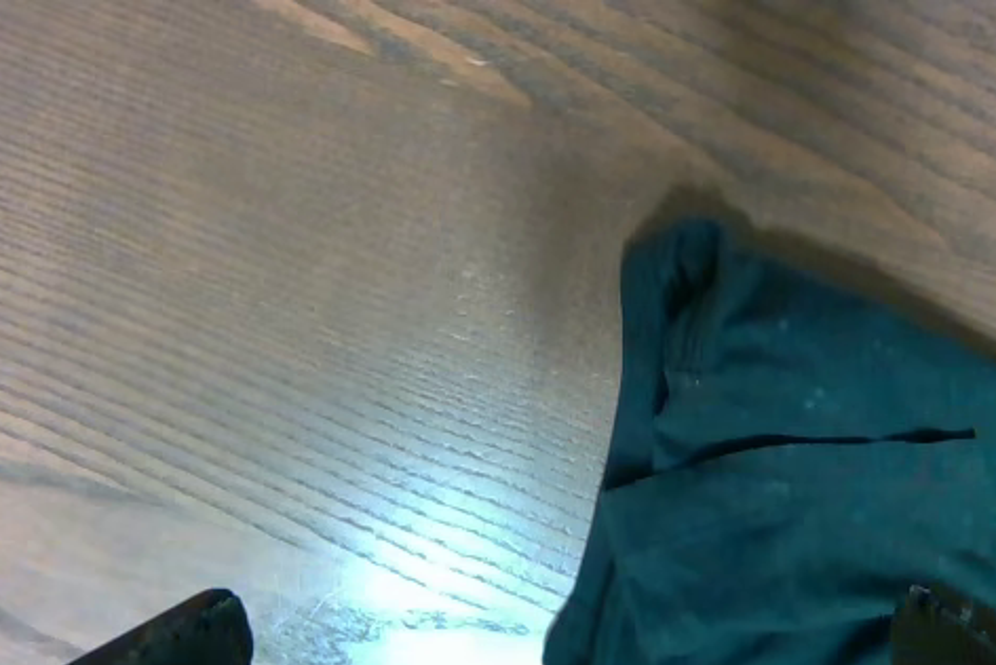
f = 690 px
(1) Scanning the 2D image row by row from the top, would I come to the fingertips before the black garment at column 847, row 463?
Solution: No.
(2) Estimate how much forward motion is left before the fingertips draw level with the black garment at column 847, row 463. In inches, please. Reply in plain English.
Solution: Looking down the gripper's axis, the fingertips are behind the black garment at column 847, row 463 by 5.5in.
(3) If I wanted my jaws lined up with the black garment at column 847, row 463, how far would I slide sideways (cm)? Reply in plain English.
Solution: The arm's lateral step to align the jaws with the black garment at column 847, row 463 is 9.9cm to the right.
